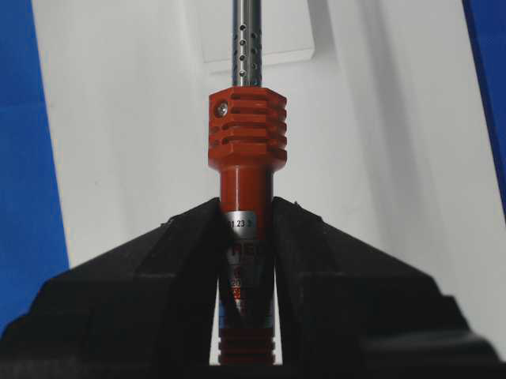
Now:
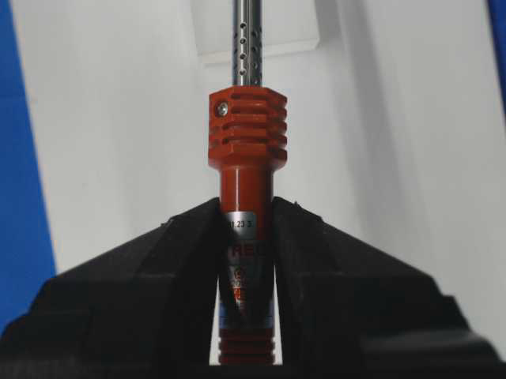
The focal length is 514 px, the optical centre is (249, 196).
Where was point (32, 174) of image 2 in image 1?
[48, 174]
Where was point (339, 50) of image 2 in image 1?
[333, 60]
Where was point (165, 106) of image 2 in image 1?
[173, 111]
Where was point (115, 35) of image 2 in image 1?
[127, 46]
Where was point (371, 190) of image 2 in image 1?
[363, 188]
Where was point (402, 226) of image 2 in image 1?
[393, 221]
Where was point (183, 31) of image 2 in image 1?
[190, 42]
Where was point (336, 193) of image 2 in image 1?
[331, 191]
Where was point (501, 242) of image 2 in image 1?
[486, 237]
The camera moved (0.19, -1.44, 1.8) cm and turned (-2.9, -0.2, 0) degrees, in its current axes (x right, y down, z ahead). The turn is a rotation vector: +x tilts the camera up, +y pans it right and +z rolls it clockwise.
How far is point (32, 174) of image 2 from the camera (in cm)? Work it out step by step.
Same point in image 1: (48, 174)
Lens distortion: small
Without the rotation = (48, 174) rotated by (2.9, 0.2, 0) degrees = (49, 148)
Parallax in y = 148 - 174 = -26 px
Pixels from centre = 148 - 196 = -48 px
Depth = (focal length * move down - pixels from centre * move ahead) / parallax = (514 * (-1.44) - (-48) * 1.8) / (-26) = (-740.16 - (-86.4)) / (-26) = -653.76 / (-26) = 25.1 cm
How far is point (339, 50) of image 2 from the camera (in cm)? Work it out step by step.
Same point in image 1: (333, 60)
Lens distortion: small
Without the rotation = (333, 60) rotated by (2.9, 0.2, 0) degrees = (336, 32)
Parallax in y = 32 - 50 = -18 px
Pixels from centre = 32 - 196 = -164 px
Depth = (focal length * move down - pixels from centre * move ahead) / parallax = (514 * (-1.44) - (-164) * 1.8) / (-18) = (-740.16 - (-295.2)) / (-18) = -444.96 / (-18) = 24.7 cm
